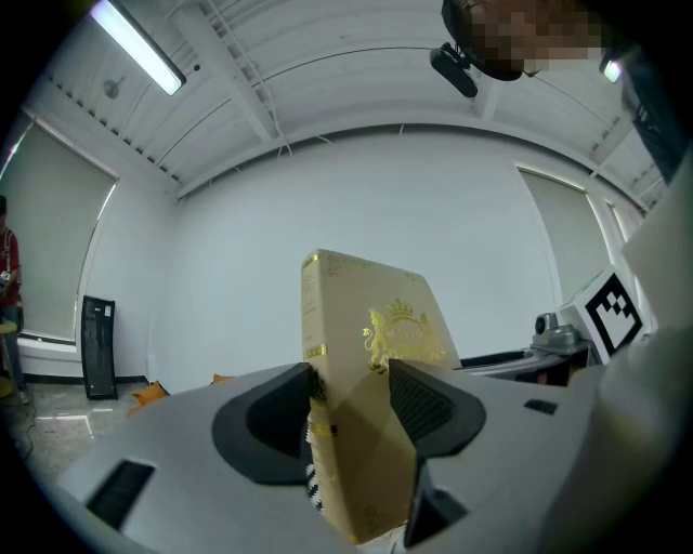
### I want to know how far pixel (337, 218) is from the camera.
0.972 m

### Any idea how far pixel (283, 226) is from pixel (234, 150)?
1.276 m

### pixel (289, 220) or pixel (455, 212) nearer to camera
pixel (455, 212)

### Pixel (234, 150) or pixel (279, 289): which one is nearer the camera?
pixel (279, 289)

